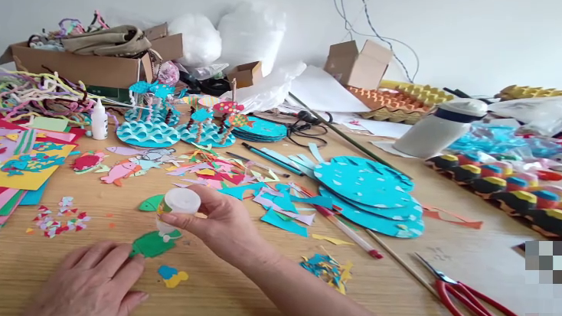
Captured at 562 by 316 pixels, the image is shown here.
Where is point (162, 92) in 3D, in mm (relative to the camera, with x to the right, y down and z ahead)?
(-277, -227, 558)

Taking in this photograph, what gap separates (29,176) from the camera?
239 mm

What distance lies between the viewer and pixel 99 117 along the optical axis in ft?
1.230

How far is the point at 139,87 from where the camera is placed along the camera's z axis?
52.4cm

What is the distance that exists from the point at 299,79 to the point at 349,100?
274 millimetres

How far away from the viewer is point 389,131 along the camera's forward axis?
1010 mm

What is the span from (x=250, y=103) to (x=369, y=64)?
2.356ft

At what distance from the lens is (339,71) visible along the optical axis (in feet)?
3.946

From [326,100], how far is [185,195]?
3.108 feet

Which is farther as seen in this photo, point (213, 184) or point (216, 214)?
point (213, 184)

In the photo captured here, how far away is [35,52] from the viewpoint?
0.369m

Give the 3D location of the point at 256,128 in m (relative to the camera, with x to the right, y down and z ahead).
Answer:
(-0.056, -0.097, 0.651)

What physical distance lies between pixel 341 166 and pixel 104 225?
489mm

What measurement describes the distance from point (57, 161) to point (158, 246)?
242mm

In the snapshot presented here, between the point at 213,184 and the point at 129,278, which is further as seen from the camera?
the point at 213,184

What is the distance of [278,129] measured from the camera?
67.4 centimetres

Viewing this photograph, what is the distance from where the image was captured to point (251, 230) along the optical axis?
237mm

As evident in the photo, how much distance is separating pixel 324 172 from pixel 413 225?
0.153 metres

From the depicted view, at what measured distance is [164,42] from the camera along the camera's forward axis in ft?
2.379

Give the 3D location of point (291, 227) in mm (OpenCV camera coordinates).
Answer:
(11, 131, 395)
